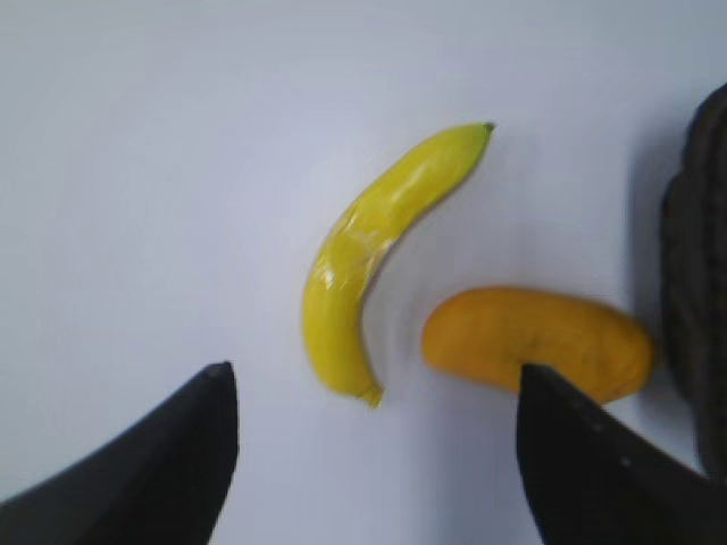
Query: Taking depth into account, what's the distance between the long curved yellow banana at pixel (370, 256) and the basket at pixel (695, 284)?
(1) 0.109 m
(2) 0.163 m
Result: (2)
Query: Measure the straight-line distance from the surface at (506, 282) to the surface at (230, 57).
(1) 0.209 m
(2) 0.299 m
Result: (1)
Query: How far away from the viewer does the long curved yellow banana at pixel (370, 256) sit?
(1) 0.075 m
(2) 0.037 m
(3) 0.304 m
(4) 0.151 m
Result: (3)
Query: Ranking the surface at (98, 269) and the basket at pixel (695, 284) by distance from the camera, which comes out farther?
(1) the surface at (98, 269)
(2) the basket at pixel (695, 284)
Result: (1)
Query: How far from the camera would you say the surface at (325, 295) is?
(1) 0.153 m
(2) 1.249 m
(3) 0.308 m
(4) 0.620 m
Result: (3)
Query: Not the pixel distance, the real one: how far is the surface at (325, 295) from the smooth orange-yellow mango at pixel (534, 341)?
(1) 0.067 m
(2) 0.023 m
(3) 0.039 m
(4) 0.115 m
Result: (4)
